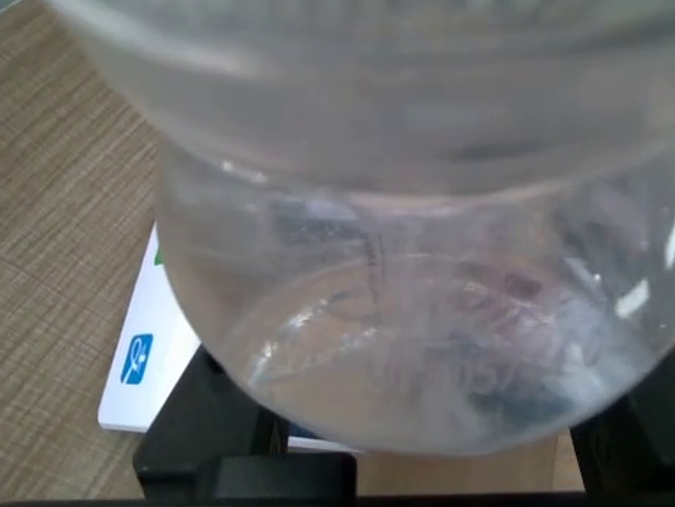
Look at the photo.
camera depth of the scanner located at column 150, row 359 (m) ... 0.18
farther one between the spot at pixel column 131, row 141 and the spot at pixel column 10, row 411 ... spot at pixel column 131, row 141
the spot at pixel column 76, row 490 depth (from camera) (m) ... 0.17
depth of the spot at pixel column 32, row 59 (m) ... 0.18
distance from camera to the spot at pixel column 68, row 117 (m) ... 0.19
